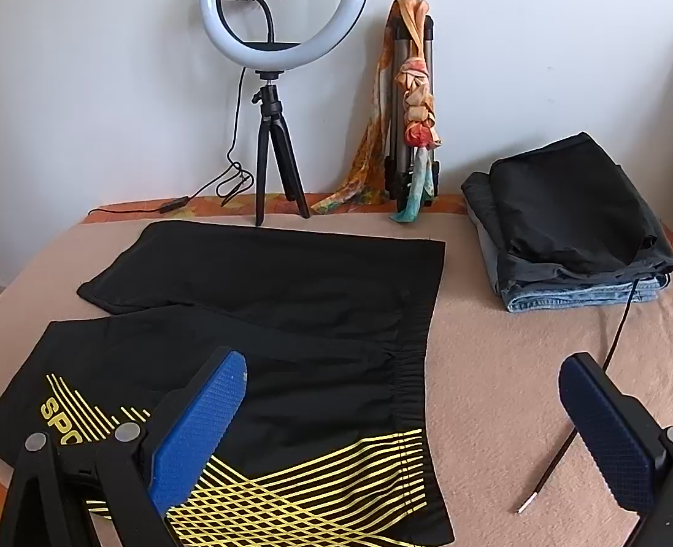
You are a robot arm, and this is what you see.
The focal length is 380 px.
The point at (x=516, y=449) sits 9.8 inches from the camera.
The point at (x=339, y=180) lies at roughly 25.8 inches from the camera.
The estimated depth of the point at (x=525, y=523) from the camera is 7.7 inches.
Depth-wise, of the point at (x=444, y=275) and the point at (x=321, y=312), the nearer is the point at (x=321, y=312).
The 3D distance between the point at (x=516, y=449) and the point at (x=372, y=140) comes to 18.6 inches.
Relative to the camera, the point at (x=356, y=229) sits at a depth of 21.3 inches.
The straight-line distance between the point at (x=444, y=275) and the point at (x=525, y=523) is 11.8 inches.
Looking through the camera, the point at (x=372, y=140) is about 22.0 inches away.
